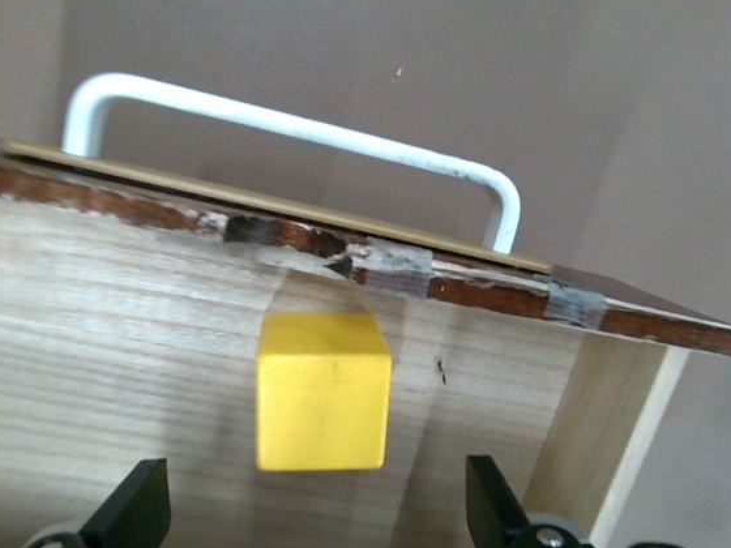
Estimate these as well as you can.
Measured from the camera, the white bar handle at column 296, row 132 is 17.6 cm away.
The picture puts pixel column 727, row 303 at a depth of 39.4 cm.
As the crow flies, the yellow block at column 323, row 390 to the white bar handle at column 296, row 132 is 9.0 cm.
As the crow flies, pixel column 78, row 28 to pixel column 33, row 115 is 5.9 cm.
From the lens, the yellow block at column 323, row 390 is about 17.4 cm away.
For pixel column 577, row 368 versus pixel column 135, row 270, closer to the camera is pixel column 135, row 270.
